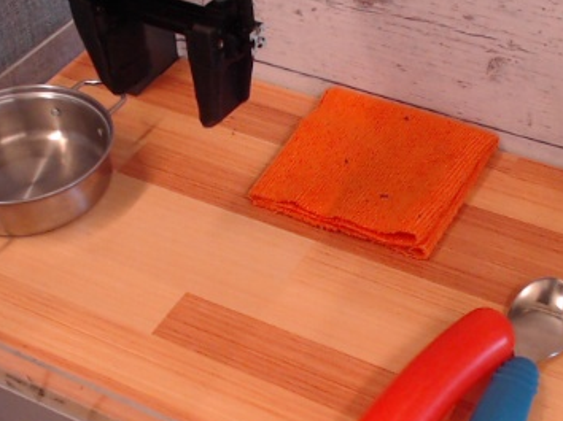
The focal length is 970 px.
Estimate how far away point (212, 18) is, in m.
0.39
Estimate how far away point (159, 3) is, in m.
0.40
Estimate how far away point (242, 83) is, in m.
0.42
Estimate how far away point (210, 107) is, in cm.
41.0
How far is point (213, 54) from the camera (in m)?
0.39
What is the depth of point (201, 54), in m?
0.39
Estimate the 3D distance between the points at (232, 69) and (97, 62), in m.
0.06
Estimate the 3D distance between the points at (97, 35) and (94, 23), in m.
0.006
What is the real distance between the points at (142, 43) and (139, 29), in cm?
0.8
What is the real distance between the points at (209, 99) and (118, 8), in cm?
5.7
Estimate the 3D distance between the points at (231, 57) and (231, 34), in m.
0.01
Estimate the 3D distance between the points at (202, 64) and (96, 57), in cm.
6.4
